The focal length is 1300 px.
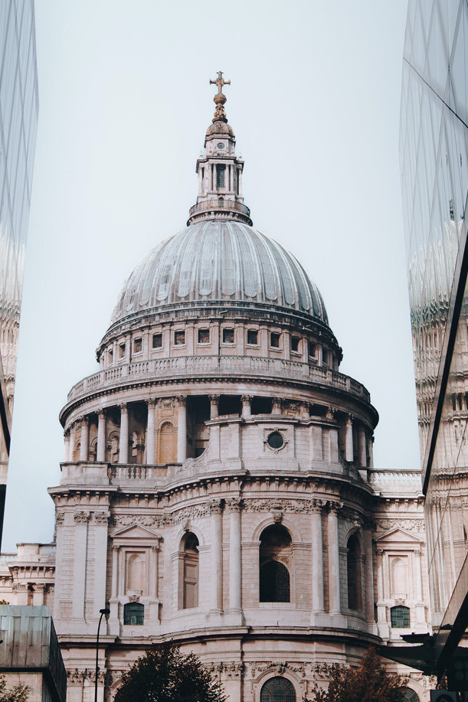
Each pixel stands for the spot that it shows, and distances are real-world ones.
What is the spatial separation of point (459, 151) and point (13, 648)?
32549 mm

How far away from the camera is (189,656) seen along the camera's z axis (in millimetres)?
76565

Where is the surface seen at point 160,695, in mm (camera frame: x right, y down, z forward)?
(-4001, 18701, 71537)

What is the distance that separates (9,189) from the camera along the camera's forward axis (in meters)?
31.1

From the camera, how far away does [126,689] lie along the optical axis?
72.7 meters

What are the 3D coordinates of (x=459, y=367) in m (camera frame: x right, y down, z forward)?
(4.79, 0.33, 27.60)

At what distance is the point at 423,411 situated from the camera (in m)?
39.0

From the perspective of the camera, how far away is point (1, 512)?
1376 inches

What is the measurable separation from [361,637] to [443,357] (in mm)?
52664

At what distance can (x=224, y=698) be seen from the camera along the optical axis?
76881 mm

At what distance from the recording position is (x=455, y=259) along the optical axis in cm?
2692

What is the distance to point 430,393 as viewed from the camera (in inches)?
1396

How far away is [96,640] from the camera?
79.7 metres

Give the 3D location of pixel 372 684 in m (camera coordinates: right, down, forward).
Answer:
(7.48, 17.93, 70.97)
